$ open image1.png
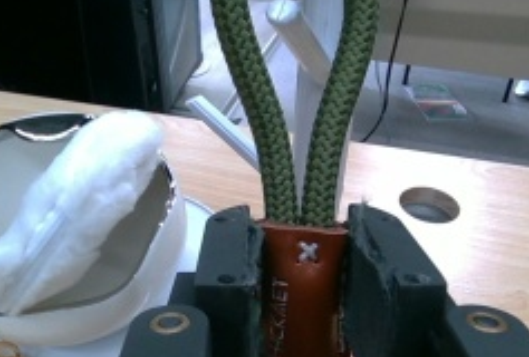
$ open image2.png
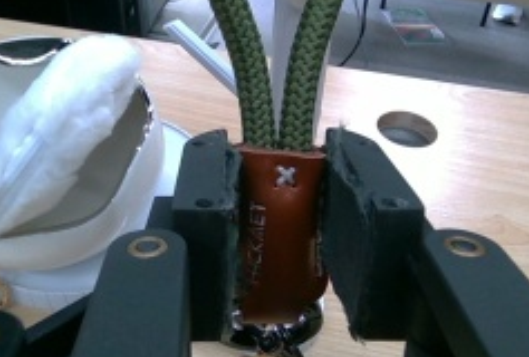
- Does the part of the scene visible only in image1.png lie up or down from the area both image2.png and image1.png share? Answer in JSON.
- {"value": "up"}
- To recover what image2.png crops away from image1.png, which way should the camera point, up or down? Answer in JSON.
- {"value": "up"}
